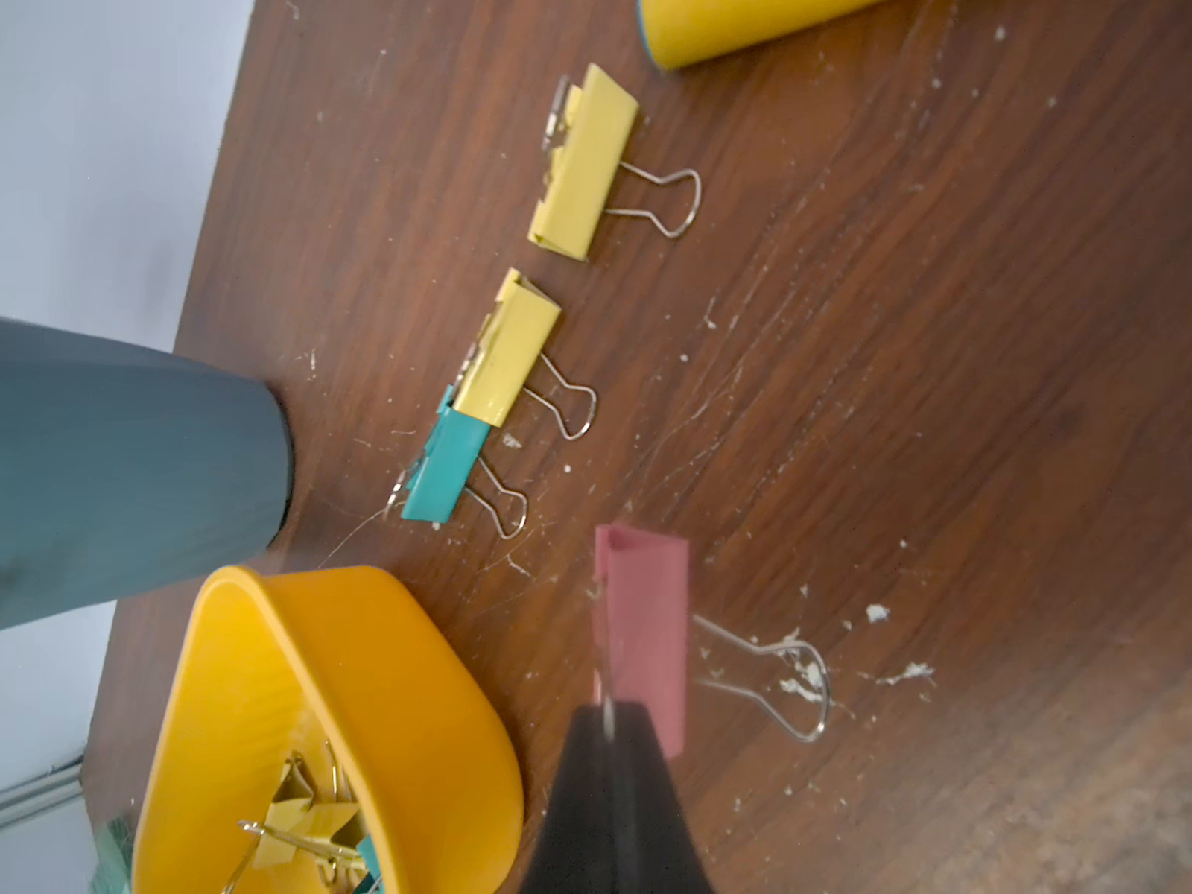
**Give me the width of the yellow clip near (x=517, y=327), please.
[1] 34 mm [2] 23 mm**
[2] 23 mm

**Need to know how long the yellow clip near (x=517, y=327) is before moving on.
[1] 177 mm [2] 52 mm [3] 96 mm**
[2] 52 mm

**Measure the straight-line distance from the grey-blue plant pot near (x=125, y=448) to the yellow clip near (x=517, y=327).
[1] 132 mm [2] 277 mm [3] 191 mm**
[3] 191 mm

